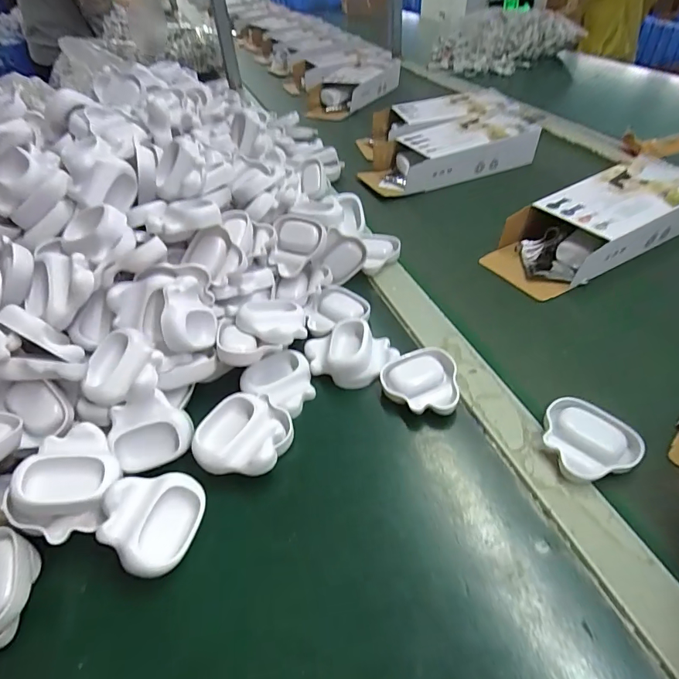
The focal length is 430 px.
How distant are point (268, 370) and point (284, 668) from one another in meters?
0.212

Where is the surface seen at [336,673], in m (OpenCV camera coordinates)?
(-0.002, 0.186, 0.239)

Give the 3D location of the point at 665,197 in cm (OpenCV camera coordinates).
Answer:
(33.6, -14.6, 44.3)

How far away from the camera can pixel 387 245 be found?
489 mm

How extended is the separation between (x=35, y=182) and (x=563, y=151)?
0.684 metres

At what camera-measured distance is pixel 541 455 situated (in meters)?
0.310

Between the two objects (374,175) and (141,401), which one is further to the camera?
(374,175)

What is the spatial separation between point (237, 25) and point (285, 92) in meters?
0.650

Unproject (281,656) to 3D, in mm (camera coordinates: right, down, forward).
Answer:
(-33, 183, 249)

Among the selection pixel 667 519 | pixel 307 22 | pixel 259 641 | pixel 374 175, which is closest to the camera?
pixel 259 641

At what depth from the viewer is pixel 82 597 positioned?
0.914ft

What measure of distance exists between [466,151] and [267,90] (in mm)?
733

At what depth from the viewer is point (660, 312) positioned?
469 millimetres

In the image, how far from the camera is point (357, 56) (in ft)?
3.154

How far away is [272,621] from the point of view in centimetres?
26.0

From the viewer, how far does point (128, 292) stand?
0.356 meters

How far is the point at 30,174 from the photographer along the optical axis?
361 millimetres

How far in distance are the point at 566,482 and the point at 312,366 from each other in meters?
0.213

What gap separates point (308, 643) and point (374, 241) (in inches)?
15.22

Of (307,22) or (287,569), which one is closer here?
(287,569)

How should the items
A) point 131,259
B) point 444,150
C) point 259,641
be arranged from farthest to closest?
point 444,150, point 131,259, point 259,641

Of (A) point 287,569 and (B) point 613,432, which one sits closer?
(A) point 287,569

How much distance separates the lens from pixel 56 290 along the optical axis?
33.7cm
